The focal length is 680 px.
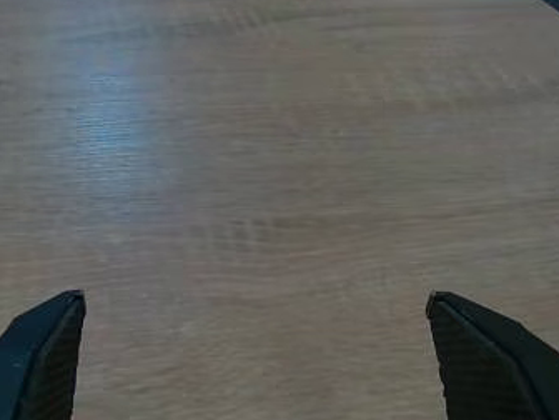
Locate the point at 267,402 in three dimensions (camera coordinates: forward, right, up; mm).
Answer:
(182, -4, -52)

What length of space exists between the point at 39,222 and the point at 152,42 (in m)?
0.15

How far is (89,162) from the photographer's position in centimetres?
25.4

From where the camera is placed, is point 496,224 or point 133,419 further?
point 496,224

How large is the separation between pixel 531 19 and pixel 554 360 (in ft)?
1.22

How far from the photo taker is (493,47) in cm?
37.7

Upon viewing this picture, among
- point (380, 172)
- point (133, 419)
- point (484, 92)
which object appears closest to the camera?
point (133, 419)

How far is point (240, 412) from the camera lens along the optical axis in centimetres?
17.8

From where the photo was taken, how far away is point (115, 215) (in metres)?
0.23

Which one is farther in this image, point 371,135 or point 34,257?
point 371,135

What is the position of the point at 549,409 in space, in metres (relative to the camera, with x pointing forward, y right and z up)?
(0.080, 0.030, -0.022)

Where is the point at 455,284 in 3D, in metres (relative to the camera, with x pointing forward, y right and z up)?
(0.228, 0.056, -0.024)

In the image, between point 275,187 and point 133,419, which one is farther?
point 275,187

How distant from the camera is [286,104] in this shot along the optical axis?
305mm

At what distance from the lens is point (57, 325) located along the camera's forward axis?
0.09 meters

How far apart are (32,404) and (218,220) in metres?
0.16

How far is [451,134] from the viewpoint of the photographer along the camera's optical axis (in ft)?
0.99

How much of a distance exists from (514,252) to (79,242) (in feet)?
0.49

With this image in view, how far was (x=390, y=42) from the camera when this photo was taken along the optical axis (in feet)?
1.21

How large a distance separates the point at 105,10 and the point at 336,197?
19.0 centimetres

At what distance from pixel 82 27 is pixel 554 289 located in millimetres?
253

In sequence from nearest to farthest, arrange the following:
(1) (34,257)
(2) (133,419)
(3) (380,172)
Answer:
(2) (133,419) < (1) (34,257) < (3) (380,172)

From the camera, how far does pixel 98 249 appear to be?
218mm
